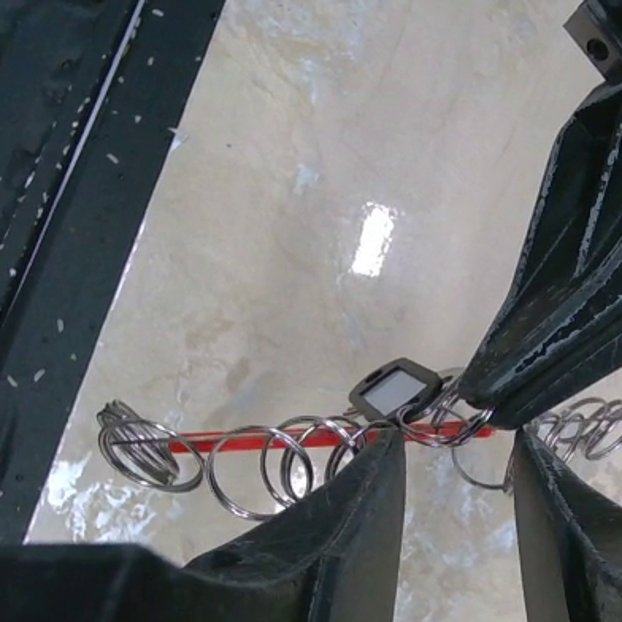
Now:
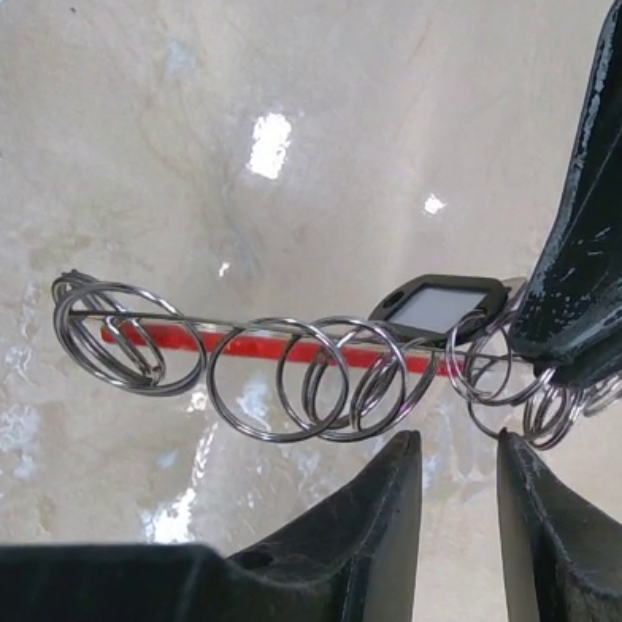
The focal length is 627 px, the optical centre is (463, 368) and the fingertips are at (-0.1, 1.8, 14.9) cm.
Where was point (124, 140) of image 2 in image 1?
[261, 243]
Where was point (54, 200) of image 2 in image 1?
[207, 293]
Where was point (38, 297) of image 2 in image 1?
[191, 370]
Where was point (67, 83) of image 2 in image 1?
[221, 201]
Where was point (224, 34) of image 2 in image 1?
[341, 153]
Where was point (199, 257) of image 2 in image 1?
[316, 336]
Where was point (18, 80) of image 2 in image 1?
[186, 201]
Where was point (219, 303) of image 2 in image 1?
[332, 374]
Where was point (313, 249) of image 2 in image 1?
[411, 327]
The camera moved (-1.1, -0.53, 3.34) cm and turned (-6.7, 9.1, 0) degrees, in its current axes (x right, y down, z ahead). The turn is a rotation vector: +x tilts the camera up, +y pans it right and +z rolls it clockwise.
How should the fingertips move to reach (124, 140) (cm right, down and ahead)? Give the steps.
Match in image 1: (261, 243)
Lens distortion: small, but the point shifts too little to triangulate reliably
Depth ≈ 27.5 cm
Right of the camera ≈ -15.1 cm
Down from the camera ≈ -10.1 cm
Offset = (right, down, depth) − fingertips = (-15.1, -10.1, 27.5) − (-0.1, 1.8, 14.9) = (-15.0, -11.9, 12.6) cm
Between the fingers? no
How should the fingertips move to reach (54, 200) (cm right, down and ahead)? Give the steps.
Match in image 1: (207, 293)
Lens distortion: small, but the point shifts too little to triangulate reliably
Depth ≈ 25.9 cm
Right of the camera ≈ -17.1 cm
Down from the camera ≈ -7.0 cm
Offset = (right, down, depth) − fingertips = (-17.1, -7.0, 25.9) − (-0.1, 1.8, 14.9) = (-17.0, -8.8, 11.0) cm
Between the fingers? no
